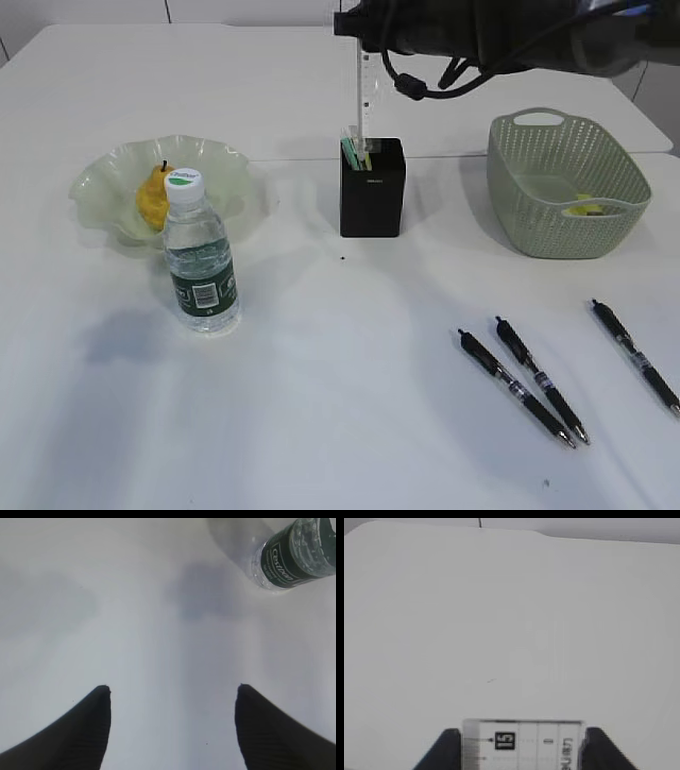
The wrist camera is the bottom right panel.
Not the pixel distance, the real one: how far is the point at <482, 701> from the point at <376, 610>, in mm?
~292 millimetres
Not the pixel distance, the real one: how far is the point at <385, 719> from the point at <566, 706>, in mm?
~200 millimetres
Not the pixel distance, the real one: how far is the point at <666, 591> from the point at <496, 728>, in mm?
~566 millimetres
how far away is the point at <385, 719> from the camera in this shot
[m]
~0.492 metres
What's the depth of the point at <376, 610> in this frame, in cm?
~69.4 centimetres
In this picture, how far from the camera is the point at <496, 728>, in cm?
~11.8 centimetres
